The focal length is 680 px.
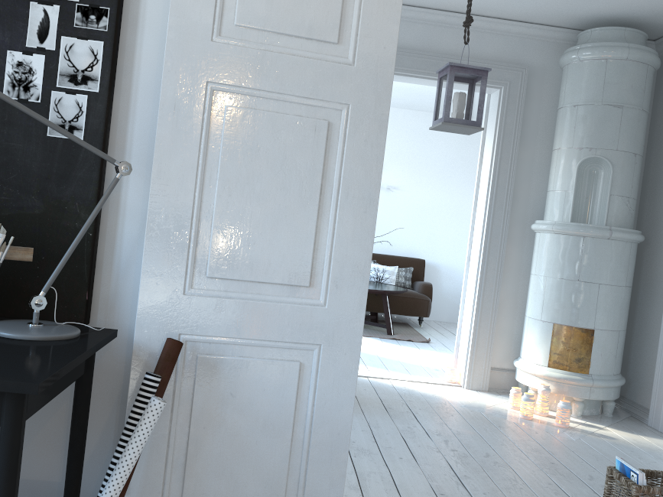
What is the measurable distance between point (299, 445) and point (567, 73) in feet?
12.8

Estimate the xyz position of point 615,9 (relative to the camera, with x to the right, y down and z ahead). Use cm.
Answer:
(193, -162, 464)

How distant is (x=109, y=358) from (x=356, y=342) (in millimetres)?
758

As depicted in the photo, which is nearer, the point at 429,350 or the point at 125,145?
the point at 125,145

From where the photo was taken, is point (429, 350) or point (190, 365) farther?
point (429, 350)

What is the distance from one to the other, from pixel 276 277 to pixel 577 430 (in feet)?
10.4

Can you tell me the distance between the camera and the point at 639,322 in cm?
514

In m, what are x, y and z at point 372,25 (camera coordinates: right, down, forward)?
(0.12, -0.66, 2.00)

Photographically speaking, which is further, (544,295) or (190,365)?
(544,295)

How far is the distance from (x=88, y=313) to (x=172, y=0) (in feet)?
3.09

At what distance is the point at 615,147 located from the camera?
4708 mm

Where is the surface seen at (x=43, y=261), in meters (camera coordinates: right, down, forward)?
(-0.85, 0.04, 1.98)

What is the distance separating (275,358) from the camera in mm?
2002

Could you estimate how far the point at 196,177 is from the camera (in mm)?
1915

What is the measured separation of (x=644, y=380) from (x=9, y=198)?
4560 millimetres

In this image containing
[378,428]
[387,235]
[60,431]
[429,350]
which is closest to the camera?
[60,431]

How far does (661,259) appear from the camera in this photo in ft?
16.2

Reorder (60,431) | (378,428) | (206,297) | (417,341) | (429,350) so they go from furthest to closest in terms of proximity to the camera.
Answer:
1. (417,341)
2. (429,350)
3. (378,428)
4. (60,431)
5. (206,297)

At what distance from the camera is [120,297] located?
81.2 inches

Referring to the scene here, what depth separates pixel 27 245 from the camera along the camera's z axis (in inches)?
77.8

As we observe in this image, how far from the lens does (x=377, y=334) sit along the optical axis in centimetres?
745

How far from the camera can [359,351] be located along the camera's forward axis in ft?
6.74

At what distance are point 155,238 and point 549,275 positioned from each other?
3.58 m
